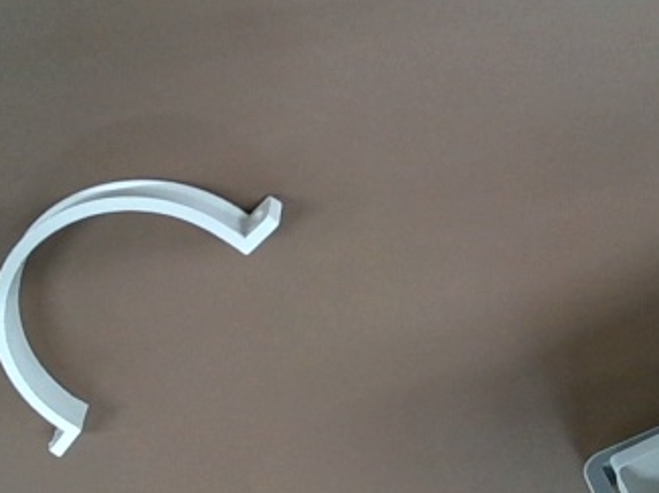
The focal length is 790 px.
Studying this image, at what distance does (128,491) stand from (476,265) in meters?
0.259

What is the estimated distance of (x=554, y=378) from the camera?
0.471 metres

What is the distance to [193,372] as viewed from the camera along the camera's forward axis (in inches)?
17.82

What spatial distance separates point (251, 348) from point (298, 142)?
0.125m

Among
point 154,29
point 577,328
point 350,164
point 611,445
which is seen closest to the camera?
point 154,29

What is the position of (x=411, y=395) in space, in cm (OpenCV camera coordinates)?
(4.9, 9.0, 46.9)

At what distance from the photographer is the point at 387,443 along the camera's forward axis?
0.484 m

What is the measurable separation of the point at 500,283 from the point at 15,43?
0.910 ft

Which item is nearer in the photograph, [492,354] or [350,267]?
[350,267]

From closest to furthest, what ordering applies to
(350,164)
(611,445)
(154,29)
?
(154,29) < (350,164) < (611,445)

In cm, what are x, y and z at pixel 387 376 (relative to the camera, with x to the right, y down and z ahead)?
(3.4, 7.8, 46.2)

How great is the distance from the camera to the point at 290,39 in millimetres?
375

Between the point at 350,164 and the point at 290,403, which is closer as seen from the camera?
the point at 350,164

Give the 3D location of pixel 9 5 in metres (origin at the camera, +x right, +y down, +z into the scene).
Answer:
(-0.145, -0.109, 0.360)

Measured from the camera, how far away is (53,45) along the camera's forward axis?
369 millimetres

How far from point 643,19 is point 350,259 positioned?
189mm

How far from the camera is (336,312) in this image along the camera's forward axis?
17.37 inches

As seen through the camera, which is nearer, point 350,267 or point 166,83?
point 166,83

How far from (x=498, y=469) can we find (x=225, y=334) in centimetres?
20.1

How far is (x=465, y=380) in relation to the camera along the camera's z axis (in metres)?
0.467

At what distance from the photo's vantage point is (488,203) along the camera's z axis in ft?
1.373

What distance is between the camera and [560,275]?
0.441 metres

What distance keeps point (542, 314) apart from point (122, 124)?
0.832 ft
